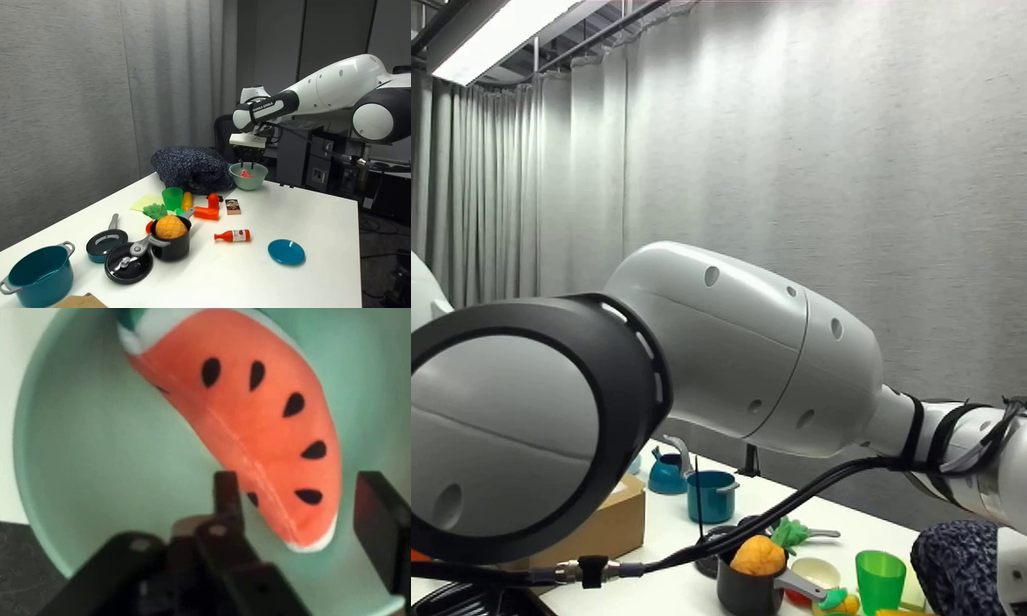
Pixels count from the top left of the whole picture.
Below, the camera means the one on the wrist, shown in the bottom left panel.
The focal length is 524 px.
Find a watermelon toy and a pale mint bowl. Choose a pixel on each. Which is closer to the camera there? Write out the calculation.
Watermelon toy: pixel (254, 396), depth ≈ 19.3 cm
Pale mint bowl: pixel (46, 396), depth ≈ 16.8 cm
Compare the depths: 16.8 < 19.3
Closer: pale mint bowl
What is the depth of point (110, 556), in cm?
11.4
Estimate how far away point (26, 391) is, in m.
0.157
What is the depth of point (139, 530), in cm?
21.8
